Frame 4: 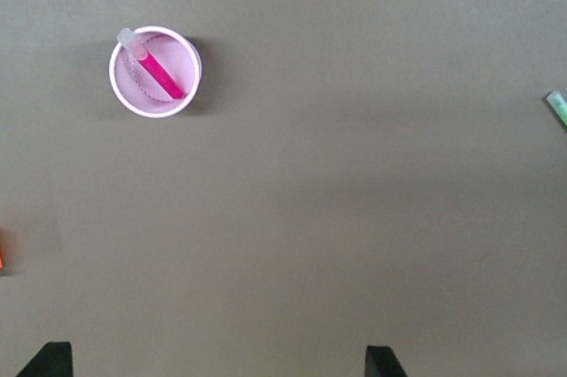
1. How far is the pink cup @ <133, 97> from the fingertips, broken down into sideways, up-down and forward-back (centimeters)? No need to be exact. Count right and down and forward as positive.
-12, -13, 39
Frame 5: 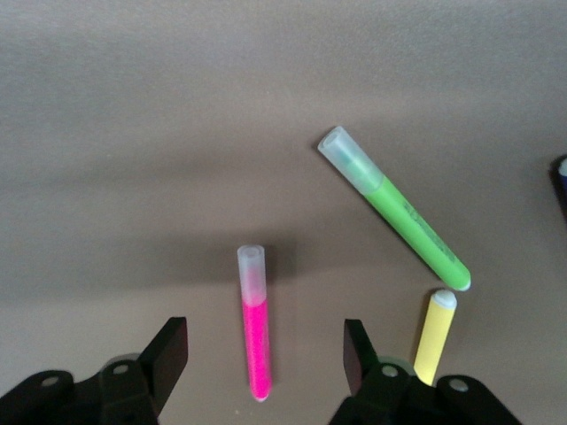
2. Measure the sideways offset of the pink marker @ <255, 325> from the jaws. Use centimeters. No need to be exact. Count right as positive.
-1
